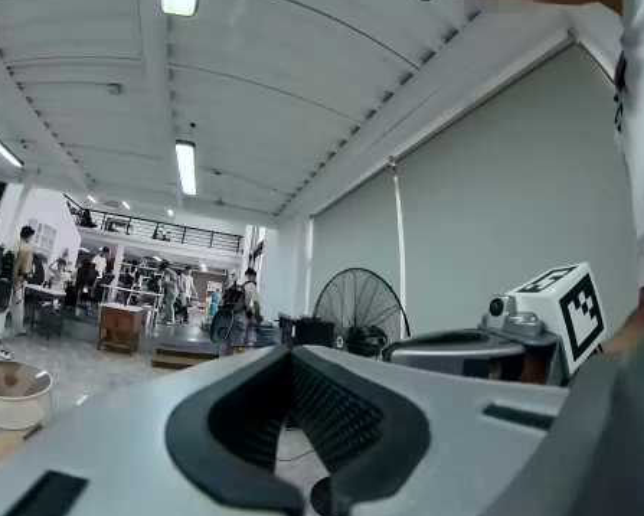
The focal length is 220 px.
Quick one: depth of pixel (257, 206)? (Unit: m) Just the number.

3.92

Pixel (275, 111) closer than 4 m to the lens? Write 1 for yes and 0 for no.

1

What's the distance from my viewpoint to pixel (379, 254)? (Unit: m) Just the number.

2.07

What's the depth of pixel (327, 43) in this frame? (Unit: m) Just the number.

1.12

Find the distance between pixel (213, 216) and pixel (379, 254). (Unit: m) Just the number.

3.06

